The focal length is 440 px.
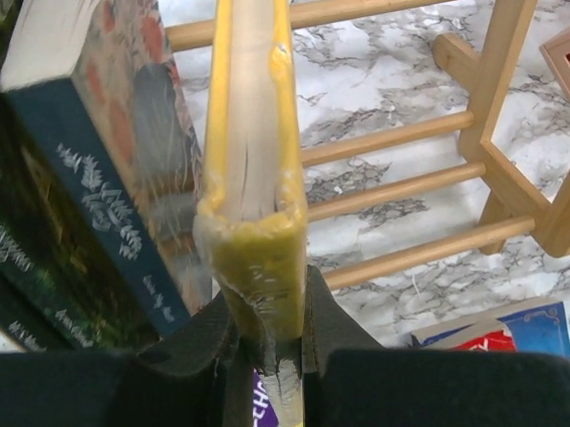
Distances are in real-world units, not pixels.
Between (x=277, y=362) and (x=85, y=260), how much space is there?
120 millimetres

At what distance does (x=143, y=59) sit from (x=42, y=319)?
5.10 inches

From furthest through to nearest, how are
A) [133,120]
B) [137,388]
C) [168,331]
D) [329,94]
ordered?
[329,94] → [168,331] → [133,120] → [137,388]

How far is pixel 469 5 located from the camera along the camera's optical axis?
0.424 meters

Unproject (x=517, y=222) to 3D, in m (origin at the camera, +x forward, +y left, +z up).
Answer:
(0.332, -0.182, -0.007)

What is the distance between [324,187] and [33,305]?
278mm

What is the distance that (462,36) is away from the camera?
42.3 centimetres

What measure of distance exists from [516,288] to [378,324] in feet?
0.495

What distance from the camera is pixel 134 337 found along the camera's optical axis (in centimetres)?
22.7

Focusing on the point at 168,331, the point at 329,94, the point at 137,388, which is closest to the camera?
the point at 137,388

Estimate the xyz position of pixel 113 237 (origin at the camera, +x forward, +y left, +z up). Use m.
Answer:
(0.185, 0.072, -0.010)

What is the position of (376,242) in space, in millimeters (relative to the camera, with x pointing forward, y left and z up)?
(411, -88, -27)

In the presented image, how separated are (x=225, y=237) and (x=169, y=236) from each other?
0.557 feet

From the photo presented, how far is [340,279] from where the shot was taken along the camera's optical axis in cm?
31.4

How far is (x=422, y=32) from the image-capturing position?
41.8 cm

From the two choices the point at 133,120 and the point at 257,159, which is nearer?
the point at 257,159

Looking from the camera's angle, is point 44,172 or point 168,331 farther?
point 168,331

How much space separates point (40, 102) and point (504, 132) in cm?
41.9

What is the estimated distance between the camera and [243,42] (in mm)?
80

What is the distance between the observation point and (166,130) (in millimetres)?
247

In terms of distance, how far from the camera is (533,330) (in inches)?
15.77

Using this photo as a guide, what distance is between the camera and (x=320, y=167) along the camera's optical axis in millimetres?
404

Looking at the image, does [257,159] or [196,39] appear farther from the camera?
[196,39]
